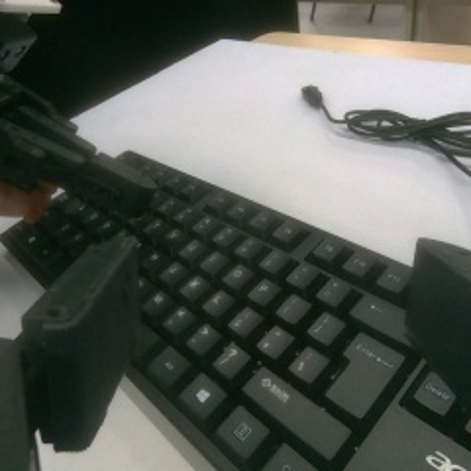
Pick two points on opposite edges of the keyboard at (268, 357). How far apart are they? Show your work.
Physical span ~ 12.4 cm
Endpoints: (187, 434), (378, 253)
Span in pixels = sqrt((378 - 187)**2 + (434 - 253)**2) = 263 px
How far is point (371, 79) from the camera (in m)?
0.42
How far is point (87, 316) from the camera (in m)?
0.07
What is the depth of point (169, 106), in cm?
47.2
